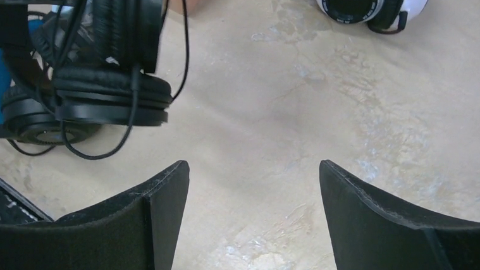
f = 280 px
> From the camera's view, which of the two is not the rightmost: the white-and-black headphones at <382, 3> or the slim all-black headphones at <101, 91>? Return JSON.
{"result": "the slim all-black headphones"}
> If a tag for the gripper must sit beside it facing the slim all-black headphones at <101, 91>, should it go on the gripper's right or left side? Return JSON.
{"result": "left"}
